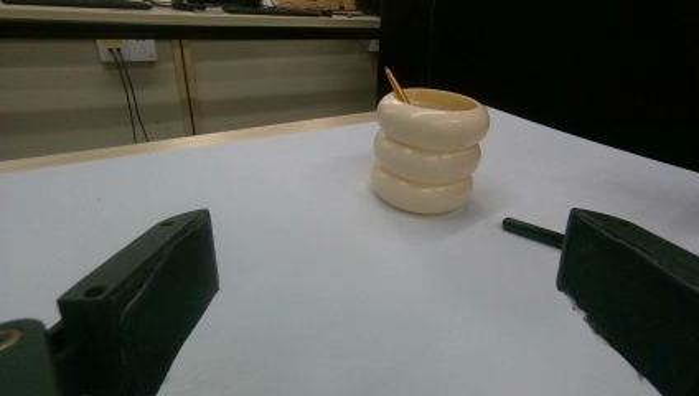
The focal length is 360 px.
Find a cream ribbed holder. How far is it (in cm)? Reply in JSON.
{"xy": [432, 131], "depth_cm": 29.4}
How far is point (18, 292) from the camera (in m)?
0.225
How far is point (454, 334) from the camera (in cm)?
22.0
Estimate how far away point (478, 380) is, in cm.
19.4
